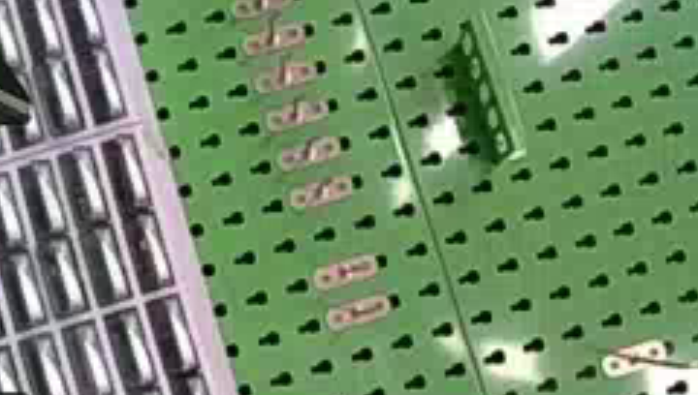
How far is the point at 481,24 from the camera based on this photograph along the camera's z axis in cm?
73.2

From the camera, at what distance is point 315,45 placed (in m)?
0.790

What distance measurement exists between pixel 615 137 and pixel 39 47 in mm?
659

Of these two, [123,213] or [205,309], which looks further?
[205,309]

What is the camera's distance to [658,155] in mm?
802

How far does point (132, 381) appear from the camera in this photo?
1.840ft

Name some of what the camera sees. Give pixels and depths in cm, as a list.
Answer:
- green slotted holder (490, 91): 74.0 cm

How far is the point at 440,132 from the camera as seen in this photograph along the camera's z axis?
785 millimetres

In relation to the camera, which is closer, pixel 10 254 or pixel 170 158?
pixel 10 254

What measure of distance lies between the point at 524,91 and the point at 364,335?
361 mm

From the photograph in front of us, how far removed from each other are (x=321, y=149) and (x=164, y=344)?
0.311 m

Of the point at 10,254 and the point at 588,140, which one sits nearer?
the point at 10,254

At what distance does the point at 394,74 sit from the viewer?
0.792 metres

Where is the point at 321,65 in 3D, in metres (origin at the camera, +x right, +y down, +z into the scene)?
(-0.036, -0.162, 0.794)

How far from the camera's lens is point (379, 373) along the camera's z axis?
73.0cm

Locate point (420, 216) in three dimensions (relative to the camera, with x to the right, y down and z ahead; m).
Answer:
(0.083, 0.024, 0.765)

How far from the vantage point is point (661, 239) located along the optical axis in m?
0.784

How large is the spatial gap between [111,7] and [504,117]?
1.456 feet
